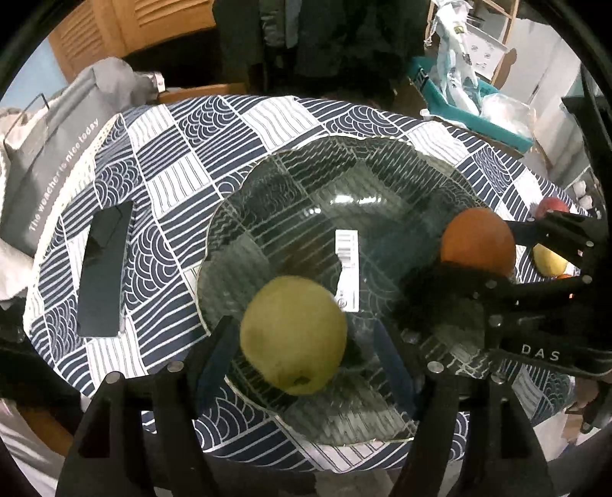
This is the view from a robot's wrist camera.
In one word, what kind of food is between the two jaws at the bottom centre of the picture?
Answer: Fruit
Please determine how far apart the spot at pixel x=129, y=168 and the green fruit at x=293, y=335 are. No need to be exact. Spell it out.
Answer: Three hundred six millimetres
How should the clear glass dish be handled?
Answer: Carefully, without knocking it.
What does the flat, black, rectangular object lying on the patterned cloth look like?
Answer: It looks like a smartphone.
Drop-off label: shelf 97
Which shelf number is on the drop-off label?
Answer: The label says shelf 97.
